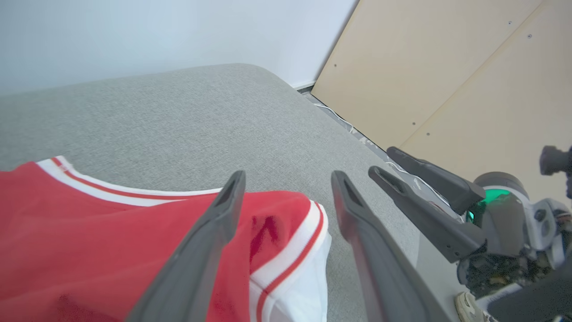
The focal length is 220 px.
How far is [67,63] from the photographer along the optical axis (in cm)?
35.2

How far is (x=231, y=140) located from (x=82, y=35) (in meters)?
0.325

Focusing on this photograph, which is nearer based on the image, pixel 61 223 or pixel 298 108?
pixel 61 223

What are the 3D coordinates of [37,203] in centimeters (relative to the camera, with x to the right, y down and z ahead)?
(-17.6, 3.5, 14.8)

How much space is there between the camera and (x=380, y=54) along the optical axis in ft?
3.066

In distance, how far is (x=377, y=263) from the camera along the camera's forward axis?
2.43 inches

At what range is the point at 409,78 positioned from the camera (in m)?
0.905

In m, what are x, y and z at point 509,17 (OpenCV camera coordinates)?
(0.733, -0.444, 0.660)

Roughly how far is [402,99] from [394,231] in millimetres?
826

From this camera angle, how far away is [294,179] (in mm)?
275

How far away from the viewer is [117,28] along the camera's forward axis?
378mm

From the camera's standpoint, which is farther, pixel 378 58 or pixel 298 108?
pixel 378 58

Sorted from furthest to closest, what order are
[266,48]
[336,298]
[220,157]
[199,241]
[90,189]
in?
[266,48], [220,157], [336,298], [90,189], [199,241]

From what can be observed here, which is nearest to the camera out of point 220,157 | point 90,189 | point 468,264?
point 468,264

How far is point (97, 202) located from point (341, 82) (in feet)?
3.589

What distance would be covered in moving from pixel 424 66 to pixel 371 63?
0.211 m

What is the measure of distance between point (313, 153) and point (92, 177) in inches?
10.03

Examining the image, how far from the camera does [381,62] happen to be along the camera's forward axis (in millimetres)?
943

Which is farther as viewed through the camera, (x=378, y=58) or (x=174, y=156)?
(x=378, y=58)

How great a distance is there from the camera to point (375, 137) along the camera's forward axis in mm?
1088

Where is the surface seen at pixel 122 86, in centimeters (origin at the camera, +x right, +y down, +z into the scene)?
(-21.0, -8.8, 28.1)

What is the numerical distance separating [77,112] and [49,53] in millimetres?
214

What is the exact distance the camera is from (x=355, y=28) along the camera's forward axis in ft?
3.137
